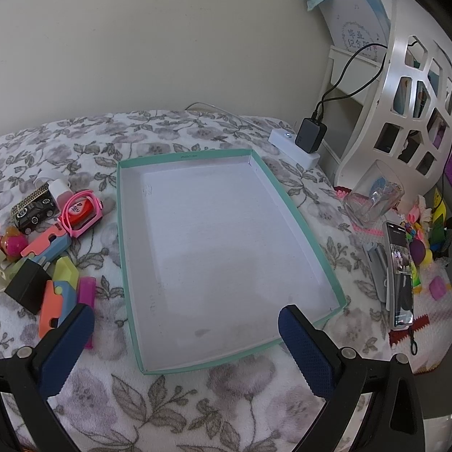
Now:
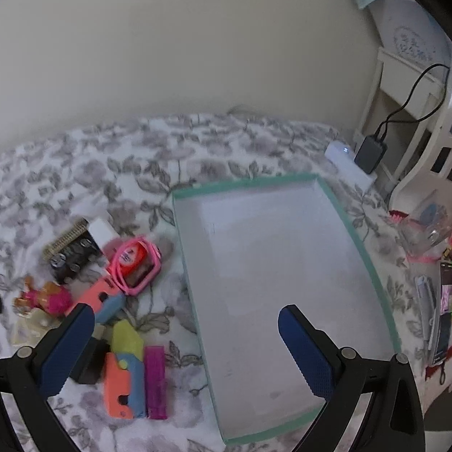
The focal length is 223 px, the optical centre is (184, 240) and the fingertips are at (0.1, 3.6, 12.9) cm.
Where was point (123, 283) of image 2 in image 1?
[69, 226]
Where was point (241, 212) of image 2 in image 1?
[178, 179]
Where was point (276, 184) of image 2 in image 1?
[213, 158]
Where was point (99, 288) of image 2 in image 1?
[50, 231]
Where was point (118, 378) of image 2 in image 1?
[52, 302]
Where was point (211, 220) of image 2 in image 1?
[149, 184]
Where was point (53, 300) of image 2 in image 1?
[12, 242]
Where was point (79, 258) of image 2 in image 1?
[38, 212]
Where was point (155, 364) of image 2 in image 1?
[86, 293]
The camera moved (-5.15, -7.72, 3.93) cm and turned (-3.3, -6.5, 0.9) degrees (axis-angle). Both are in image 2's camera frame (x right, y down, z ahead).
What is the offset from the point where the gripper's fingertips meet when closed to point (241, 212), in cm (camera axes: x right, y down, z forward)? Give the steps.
Match in image 1: (178, 179)
Lens distortion: small
Corrected for the turn = (178, 179) rotated by (3.3, 6.5, -0.9) degrees = (202, 165)
Shift in y = 165 - 212 = -47 px
Pixels from centre = 165 - 240 = -75 px
Depth = (focal length · move down - pixels from centre · move ahead) / shift = (223 · (-7.72) - (-75) · 3.93) / (-47) = (-1721.56 - (-294.75)) / (-47) = -1426.81 / (-47) = 30.4 cm
Right of the camera ≈ 8.1 cm
Down from the camera ≈ -3.9 cm
Offset = (right, down, depth) - fingertips = (8.1, -3.9, 30.4) - (0.1, 3.6, 12.9) = (8.0, -7.5, 17.5) cm
Between the fingers? no
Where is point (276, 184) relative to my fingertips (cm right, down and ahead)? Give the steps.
Match in image 1: (213, 158)
Lens distortion: significant, but it mostly cancels in the depth
Corrected for the turn = (213, 158) rotated by (3.3, 6.5, -0.9) degrees = (239, 140)
Shift in y = 140 - 184 = -44 px
Pixels from centre = 140 - 240 = -100 px
Depth = (focal length · move down - pixels from centre · move ahead) / shift = (223 · (-7.72) - (-100) · 3.93) / (-44) = (-1721.56 - (-393)) / (-44) = -1328.56 / (-44) = 30.2 cm
Right of the camera ≈ 13.6 cm
Down from the camera ≈ -8.2 cm
Offset = (right, down, depth) - fingertips = (13.6, -8.2, 30.2) - (0.1, 3.6, 12.9) = (13.5, -11.8, 17.3) cm
Between the fingers? no
